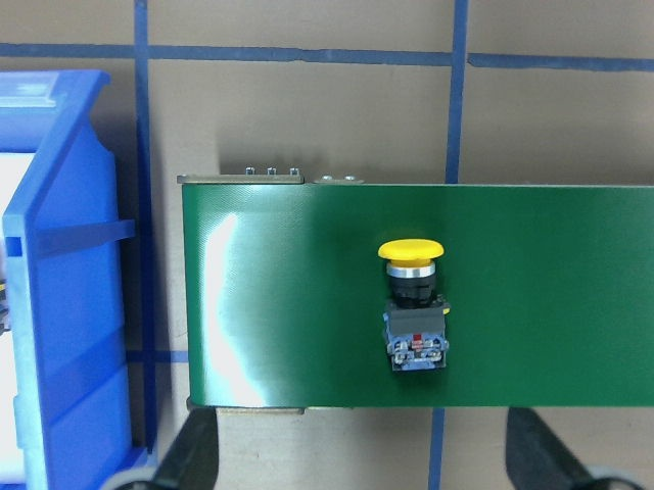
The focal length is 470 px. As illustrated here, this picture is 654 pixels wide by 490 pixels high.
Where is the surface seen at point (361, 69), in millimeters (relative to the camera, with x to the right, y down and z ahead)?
(24, -135, 362)

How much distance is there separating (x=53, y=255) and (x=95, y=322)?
0.085 meters

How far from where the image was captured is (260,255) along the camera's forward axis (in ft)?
1.014

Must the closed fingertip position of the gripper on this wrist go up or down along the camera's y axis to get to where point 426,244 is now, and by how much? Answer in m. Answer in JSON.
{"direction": "up", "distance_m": 0.059}

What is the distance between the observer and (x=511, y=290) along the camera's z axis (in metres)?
0.312

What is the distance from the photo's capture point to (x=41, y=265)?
0.263 meters

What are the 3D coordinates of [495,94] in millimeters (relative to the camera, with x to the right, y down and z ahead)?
(127, -118, 364)

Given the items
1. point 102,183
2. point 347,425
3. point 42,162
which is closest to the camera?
point 42,162

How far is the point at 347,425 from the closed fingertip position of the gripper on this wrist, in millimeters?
256

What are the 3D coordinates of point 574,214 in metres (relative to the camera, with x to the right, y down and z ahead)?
(0.158, -0.021, 0.306)

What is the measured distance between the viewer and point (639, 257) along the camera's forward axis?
30.9 centimetres

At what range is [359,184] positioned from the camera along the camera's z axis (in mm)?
304

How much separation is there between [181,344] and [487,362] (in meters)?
0.239

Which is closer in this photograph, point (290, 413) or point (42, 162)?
point (42, 162)

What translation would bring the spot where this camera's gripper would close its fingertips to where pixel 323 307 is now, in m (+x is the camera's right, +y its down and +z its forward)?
(-0.017, -0.017, 0.153)

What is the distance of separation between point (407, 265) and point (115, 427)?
25.9 cm

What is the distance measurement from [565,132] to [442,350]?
0.674 ft

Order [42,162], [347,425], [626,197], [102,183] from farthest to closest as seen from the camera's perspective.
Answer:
[347,425], [102,183], [626,197], [42,162]

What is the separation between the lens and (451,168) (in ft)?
1.218

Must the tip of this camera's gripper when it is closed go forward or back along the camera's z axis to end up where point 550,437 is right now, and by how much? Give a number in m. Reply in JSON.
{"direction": "back", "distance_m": 0.037}

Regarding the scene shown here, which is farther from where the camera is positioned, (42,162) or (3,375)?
(3,375)

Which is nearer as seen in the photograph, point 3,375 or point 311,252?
point 311,252

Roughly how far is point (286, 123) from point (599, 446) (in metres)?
0.375

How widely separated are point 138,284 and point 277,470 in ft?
0.641

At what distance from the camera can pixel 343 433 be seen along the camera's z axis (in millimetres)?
399

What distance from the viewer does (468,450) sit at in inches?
15.78

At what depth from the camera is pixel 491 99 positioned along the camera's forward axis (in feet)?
1.197
